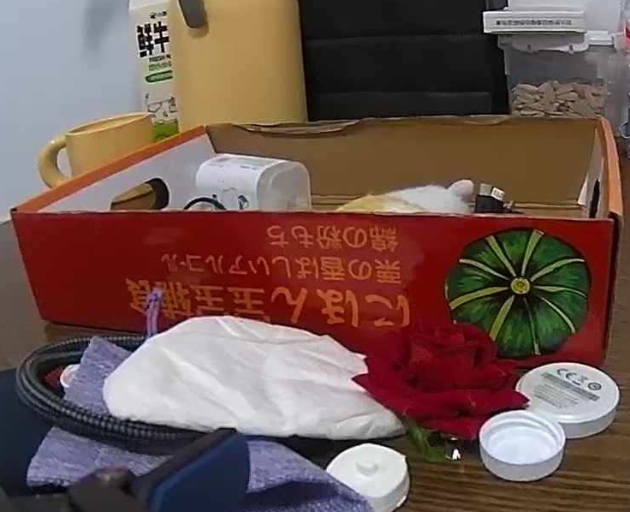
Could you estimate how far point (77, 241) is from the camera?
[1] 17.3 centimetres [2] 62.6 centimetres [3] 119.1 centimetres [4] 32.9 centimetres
[4]

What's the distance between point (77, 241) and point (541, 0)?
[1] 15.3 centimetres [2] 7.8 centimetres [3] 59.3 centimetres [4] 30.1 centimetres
[3]

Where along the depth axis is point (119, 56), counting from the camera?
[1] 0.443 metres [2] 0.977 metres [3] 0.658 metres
[2]

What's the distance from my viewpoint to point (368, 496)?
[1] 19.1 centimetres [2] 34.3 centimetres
[1]

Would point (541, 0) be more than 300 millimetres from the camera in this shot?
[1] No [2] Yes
[2]

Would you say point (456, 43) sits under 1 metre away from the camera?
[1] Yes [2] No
[1]

